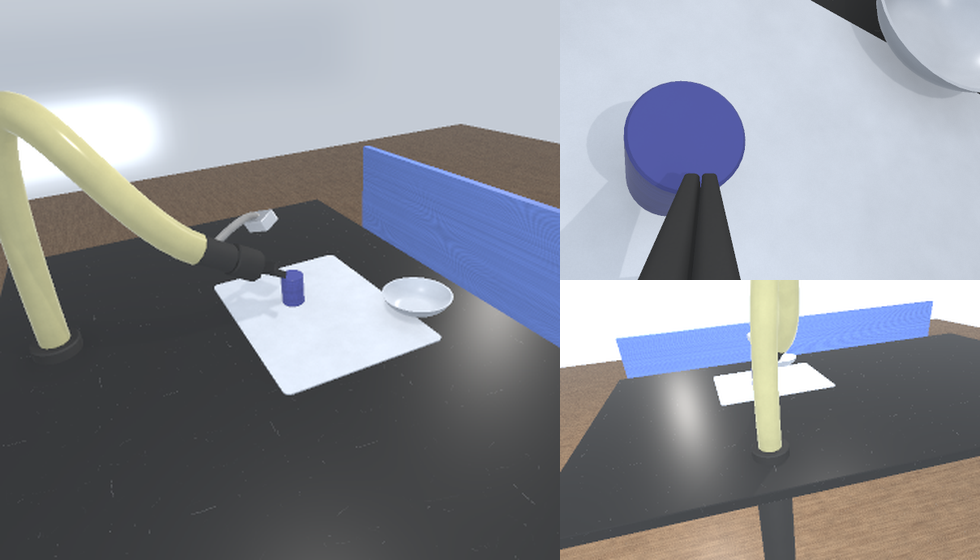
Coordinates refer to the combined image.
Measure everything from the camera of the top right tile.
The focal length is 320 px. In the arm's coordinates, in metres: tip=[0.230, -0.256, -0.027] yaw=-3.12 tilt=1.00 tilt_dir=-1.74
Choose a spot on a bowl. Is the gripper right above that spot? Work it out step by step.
Bowl: pixel (943, 35)
Spot straight below the gripper: (696, 193)
Error right in the picture: about 0.229 m
Error up in the picture: about 0.164 m
Picture right, in the arm's axes = (cos(yaw), sin(yaw)) = (cos(-3.12), sin(-3.12)) = (-1.000, -0.022)
Picture up, in the arm's axes = (-sin(yaw), cos(yaw)) = (0.022, -1.000)
Move = error right * picture right + error up * picture up = 0.229 * (-1.000, -0.022) + 0.164 * (0.022, -1.000) = (-0.225, -0.169) m
Target = tip + move = (0.230, -0.256) + (-0.225, -0.169) = (0.005, -0.425) m
Length of the move = sqrt((-0.225)^2 + (-0.169)^2) = 0.281 m
Lined up (within 0.02 m)? 0.281 >= 0.02, so no
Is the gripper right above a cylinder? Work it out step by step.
Cylinder: pixel (679, 141)
Spot straight below the gripper: (696, 193)
Error right in the picture: about -0.008 m
Error up in the picture: about 0.018 m
Picture right, in the arm's axes = (cos(yaw), sin(yaw)) = (cos(-3.12), sin(-3.12)) = (-1.000, -0.022)
Picture up, in the arm's axes = (-sin(yaw), cos(yaw)) = (0.022, -1.000)
Move = error right * picture right + error up * picture up = -0.008 * (-1.000, -0.022) + 0.018 * (0.022, -1.000) = (0.008, -0.018) m
Target = tip + move = (0.230, -0.256) + (0.008, -0.018) = (0.238, -0.274) m
Length of the move = sqrt(0.008^2 + (-0.018)^2) = 0.01970 m
Lined up (within 0.02 m)? 0.01970 < 0.02, so yes
